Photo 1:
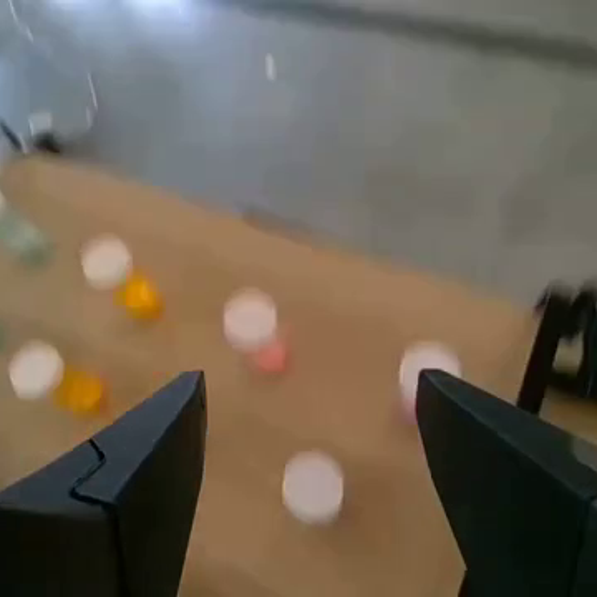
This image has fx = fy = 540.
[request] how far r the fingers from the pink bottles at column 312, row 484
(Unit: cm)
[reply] 13.8 centimetres.
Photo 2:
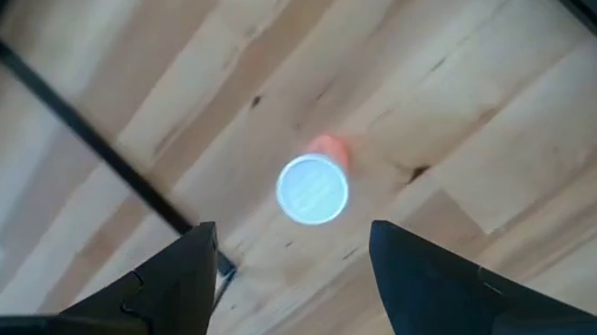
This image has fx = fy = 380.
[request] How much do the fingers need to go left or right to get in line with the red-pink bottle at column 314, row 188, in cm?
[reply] 0.8 centimetres right.
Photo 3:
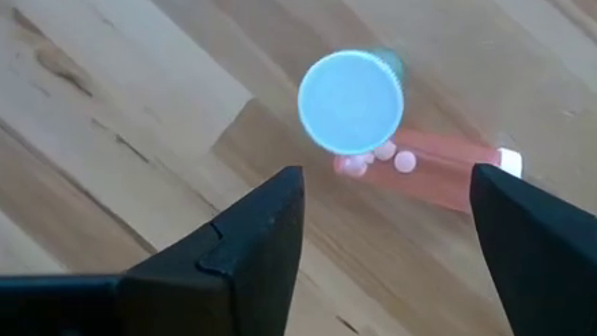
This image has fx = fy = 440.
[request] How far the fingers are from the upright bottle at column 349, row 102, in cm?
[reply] 2.2 centimetres.
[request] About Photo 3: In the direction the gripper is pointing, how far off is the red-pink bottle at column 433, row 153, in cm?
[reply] 6.0 centimetres.
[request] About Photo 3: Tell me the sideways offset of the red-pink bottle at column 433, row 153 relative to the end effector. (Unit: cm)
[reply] 2.1 centimetres right.
